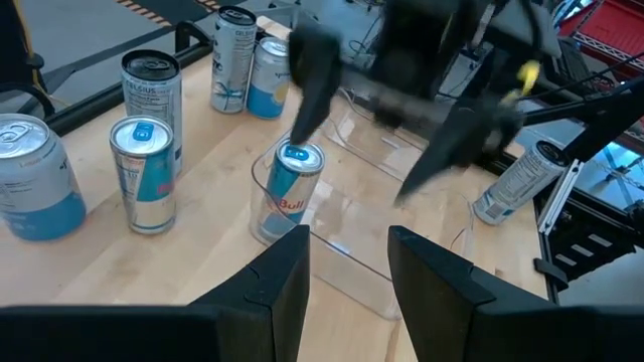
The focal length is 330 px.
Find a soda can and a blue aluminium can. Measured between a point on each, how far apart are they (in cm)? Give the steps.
Soda can: pixel (43, 210), depth ≈ 30.2 cm
Blue aluminium can: pixel (272, 73), depth ≈ 50.6 cm
Offset across the image ≈ 26.8 cm
Depth offset = 50.6 - 30.2 = 20.4 cm
Total distance = √(offset across the image² + depth offset²) = √(26.8² + 20.4²) = 33.7 cm
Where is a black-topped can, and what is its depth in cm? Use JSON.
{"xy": [151, 73], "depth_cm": 32.5}
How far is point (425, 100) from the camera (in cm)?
24.5
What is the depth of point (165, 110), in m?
0.35
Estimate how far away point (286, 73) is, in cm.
51.4
